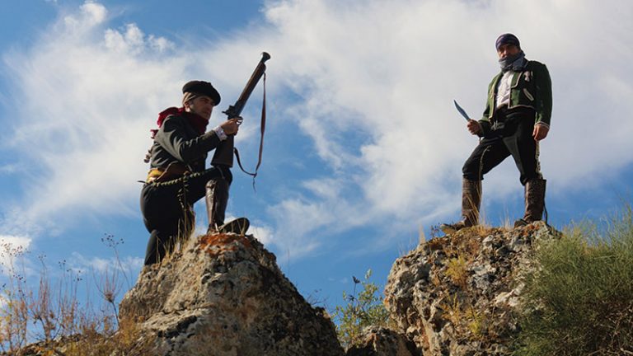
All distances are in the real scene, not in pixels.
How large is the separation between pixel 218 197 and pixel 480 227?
2822 mm

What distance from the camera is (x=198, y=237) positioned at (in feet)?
22.7

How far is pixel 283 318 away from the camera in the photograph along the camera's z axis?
21.3 feet

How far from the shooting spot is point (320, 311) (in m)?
6.95

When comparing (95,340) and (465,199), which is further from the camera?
(465,199)

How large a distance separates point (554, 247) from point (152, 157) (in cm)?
414

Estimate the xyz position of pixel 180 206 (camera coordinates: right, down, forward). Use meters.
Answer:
(-1.39, 0.29, 7.45)

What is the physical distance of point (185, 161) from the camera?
286 inches

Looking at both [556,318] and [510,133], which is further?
[510,133]

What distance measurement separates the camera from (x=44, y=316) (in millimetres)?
6305

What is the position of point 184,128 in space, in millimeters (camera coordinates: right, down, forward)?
(-1381, -521, 7637)

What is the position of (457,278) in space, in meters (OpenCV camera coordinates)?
(1.39, 0.99, 7.17)

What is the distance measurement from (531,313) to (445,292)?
94 centimetres

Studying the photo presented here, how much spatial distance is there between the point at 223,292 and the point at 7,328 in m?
1.88

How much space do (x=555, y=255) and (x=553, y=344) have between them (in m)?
0.80

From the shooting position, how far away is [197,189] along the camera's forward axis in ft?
24.4

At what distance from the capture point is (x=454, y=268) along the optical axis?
7250mm

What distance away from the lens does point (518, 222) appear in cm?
760

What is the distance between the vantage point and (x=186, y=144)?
23.7 ft

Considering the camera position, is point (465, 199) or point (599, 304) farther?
point (465, 199)

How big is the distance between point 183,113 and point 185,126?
24 centimetres
